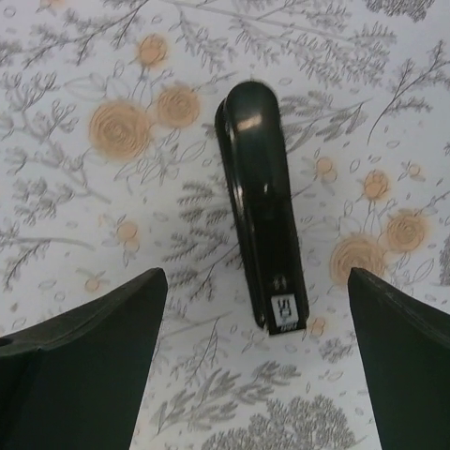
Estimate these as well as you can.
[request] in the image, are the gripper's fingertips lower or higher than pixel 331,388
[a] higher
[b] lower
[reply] [a]
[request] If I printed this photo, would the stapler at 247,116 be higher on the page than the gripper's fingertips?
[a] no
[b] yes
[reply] [b]
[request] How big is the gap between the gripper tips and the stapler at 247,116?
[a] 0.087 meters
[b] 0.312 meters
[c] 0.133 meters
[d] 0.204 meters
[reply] [a]
